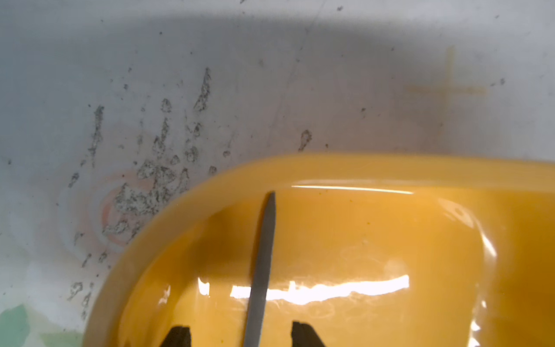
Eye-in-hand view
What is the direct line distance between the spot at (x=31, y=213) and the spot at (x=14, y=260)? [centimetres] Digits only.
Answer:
2.2
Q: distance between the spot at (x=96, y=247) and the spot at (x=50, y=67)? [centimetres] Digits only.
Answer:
7.1
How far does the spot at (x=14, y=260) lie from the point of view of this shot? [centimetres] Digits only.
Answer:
11.3
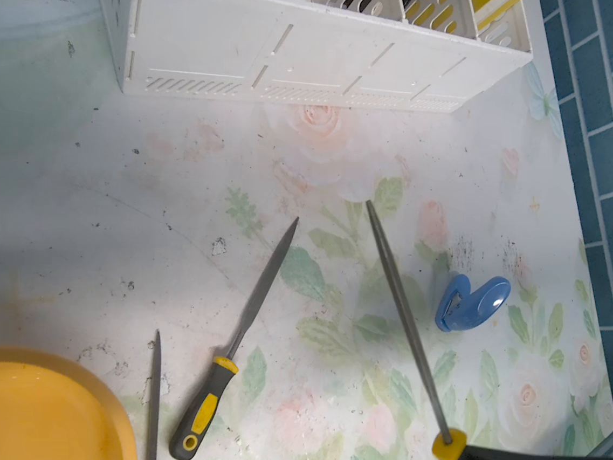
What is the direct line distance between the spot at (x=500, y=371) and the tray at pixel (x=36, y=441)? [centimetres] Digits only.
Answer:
41.4
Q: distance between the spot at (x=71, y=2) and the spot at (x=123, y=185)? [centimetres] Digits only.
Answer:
10.7
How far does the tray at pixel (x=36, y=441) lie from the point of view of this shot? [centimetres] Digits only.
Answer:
17.9
